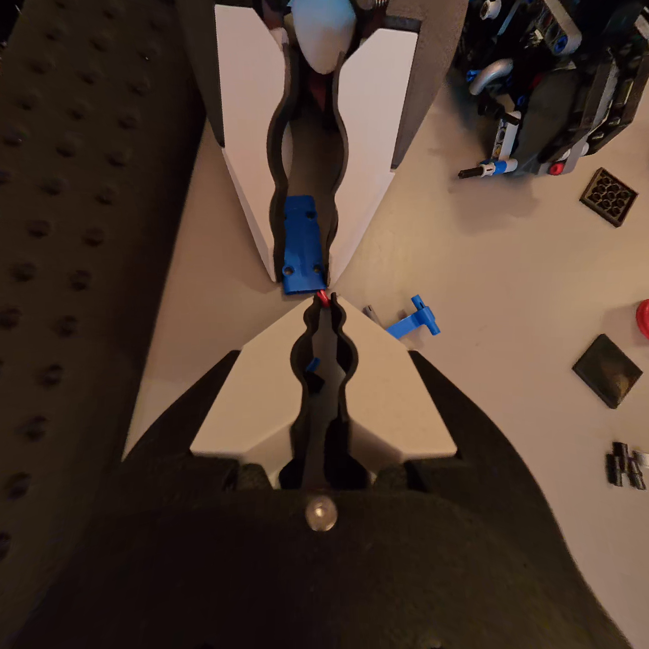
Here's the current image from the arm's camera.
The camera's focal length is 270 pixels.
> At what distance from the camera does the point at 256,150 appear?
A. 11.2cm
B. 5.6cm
A.
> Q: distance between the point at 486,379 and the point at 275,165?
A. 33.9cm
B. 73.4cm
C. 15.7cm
C.
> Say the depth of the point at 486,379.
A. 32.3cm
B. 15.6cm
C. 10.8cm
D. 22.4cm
B.
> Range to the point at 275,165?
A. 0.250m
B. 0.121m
B.
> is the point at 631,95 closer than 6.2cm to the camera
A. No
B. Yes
A.
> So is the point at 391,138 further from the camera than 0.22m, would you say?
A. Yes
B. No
B.
